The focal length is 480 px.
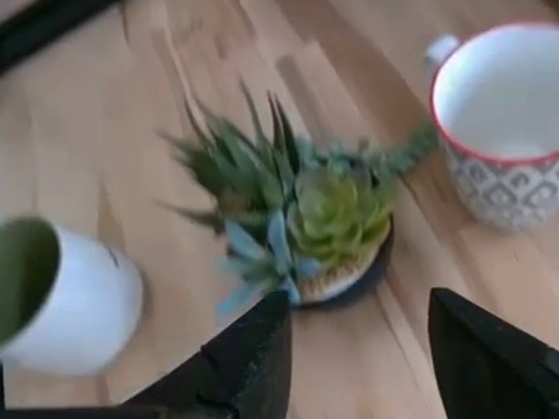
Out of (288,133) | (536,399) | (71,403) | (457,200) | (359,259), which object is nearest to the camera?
(536,399)

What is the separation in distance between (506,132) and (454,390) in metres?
0.244

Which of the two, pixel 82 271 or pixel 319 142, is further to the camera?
pixel 319 142

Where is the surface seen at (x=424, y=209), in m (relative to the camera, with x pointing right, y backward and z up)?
(0.102, -0.329, 0.000)

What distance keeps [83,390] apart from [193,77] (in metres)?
0.294

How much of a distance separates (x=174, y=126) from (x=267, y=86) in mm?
96

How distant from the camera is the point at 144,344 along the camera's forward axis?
1.209 feet

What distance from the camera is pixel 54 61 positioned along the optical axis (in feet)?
1.919

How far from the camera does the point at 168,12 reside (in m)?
0.543

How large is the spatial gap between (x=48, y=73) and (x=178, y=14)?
17.1 centimetres

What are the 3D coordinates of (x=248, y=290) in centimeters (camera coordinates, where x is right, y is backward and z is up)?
(-1.6, -25.5, -4.3)

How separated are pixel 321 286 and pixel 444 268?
3.68 inches

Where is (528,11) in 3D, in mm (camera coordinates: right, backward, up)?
(197, -368, 157)

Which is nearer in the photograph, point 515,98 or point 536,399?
point 536,399

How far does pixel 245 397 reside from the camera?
61mm

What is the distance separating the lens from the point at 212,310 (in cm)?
35.9

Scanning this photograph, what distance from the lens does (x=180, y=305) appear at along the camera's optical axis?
0.372 meters

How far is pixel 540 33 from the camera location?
23.7cm

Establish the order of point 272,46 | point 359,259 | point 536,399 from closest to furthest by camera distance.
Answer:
point 536,399, point 359,259, point 272,46

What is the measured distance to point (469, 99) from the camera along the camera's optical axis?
26.4cm

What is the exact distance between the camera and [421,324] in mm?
296

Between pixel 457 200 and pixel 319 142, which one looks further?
pixel 319 142

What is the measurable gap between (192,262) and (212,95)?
16.7 centimetres
